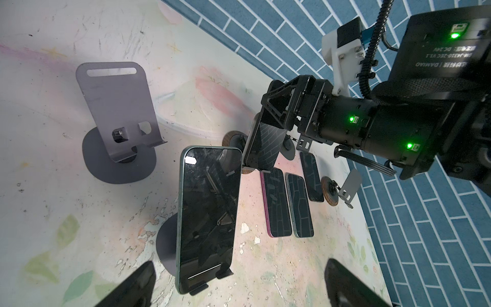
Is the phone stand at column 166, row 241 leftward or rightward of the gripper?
Left.
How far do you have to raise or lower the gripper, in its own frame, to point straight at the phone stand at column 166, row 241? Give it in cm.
Down by 10.3 cm.
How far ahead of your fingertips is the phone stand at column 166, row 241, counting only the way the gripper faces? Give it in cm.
11.0 cm.
